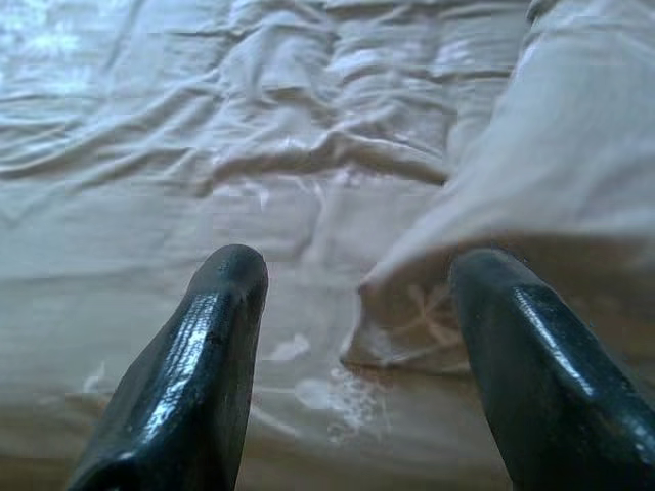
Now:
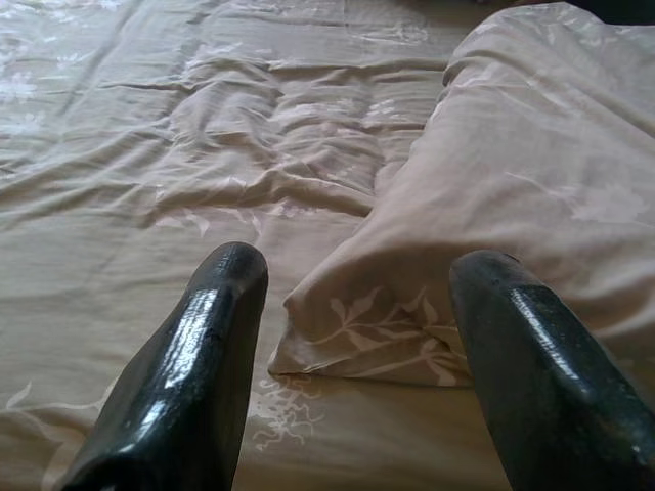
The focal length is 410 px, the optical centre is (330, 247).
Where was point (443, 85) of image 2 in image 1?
[528, 20]
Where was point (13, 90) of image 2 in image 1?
[57, 43]
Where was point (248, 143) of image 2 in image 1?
[305, 98]
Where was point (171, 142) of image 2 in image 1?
[223, 99]
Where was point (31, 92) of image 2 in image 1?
[75, 45]
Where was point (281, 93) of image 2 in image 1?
[339, 37]
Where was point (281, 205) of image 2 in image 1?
[346, 171]
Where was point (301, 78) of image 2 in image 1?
[360, 17]
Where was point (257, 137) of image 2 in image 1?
[315, 91]
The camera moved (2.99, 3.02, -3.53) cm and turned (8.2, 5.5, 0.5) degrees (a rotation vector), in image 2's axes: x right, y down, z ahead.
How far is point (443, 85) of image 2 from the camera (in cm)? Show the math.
Same point in image 1: (528, 20)
Lens distortion: small
With the camera's turn undone = (528, 20) rotated by (-8.2, -5.5, -0.5) degrees = (469, 97)
Disparity in x = 469 - 443 = 26 px
Pixels from centre = 469 - 330 = 139 px
Depth = (focal length * move right - pixels from centre * move ahead) / disparity = (410 * 2.99 - 139 * (-3.53)) / 26 = (1225.9 - (-490.67)) / 26 = 1716.57 / 26 = 66.0 cm
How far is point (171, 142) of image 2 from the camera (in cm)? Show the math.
Same point in image 1: (223, 99)
Lens distortion: small
With the camera's turn undone = (223, 99) rotated by (-8.2, -5.5, -0.5) degrees = (184, 160)
Disparity in y = 160 - 142 = 18 px
Pixels from centre = 160 - 247 = -87 px
Depth = (focal length * move down - pixels from centre * move ahead) / disparity = (410 * 3.02 - (-87) * (-3.53)) / 18 = (1238.2 - 307.11) / 18 = 931.09 / 18 = 51.7 cm
